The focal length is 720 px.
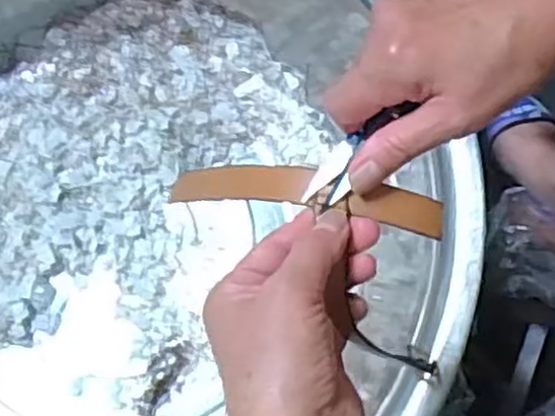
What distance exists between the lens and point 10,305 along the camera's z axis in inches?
29.15

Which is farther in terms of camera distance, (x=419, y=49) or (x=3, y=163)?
(x=3, y=163)

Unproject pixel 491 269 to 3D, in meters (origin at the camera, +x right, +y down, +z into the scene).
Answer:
(0.179, 0.051, 0.595)

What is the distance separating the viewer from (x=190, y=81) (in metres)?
0.799

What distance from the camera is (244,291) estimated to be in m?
0.314

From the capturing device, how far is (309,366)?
275 mm

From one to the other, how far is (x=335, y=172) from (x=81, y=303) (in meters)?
0.480

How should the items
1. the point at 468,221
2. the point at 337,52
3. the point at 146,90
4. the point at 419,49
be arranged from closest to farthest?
1. the point at 419,49
2. the point at 468,221
3. the point at 337,52
4. the point at 146,90

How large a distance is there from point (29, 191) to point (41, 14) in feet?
0.633

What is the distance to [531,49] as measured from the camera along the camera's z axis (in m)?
0.300

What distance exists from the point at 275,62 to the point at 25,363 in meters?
0.404

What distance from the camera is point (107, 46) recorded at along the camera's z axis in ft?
2.671

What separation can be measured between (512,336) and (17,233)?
1.642 ft

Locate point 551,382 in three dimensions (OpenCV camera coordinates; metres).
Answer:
(0.228, 0.145, 0.592)

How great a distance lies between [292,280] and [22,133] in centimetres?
58.7

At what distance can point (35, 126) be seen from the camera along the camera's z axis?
0.795 m

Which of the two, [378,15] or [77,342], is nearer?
[378,15]

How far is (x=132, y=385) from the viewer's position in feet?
2.390

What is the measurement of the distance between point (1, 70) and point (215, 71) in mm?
237

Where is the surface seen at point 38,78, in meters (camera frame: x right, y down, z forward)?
(-0.266, -0.144, 0.815)

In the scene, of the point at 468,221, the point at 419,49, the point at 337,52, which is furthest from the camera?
the point at 337,52

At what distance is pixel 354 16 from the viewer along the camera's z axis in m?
0.679

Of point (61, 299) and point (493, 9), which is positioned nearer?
point (493, 9)
